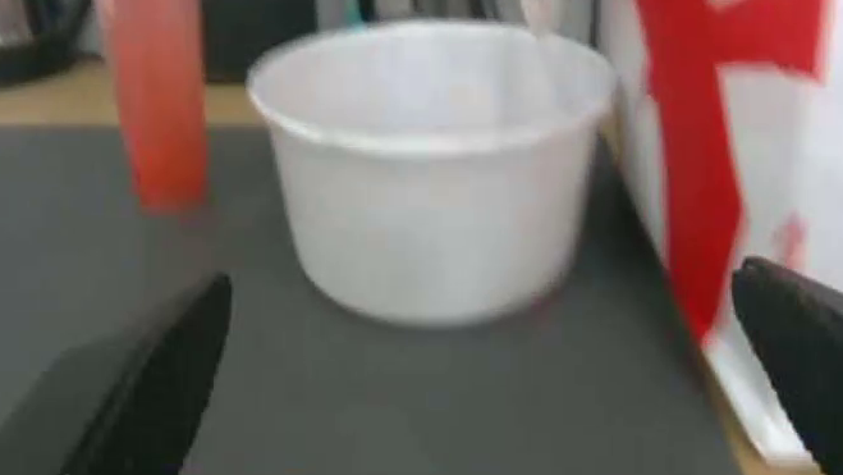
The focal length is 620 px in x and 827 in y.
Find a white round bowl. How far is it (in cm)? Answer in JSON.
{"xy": [434, 169], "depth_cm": 31.0}
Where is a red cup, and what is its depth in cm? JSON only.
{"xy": [146, 41], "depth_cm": 44.1}
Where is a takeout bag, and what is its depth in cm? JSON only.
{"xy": [825, 51], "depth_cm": 22.9}
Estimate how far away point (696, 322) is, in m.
0.316
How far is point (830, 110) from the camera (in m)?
0.235
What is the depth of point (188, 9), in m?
0.456
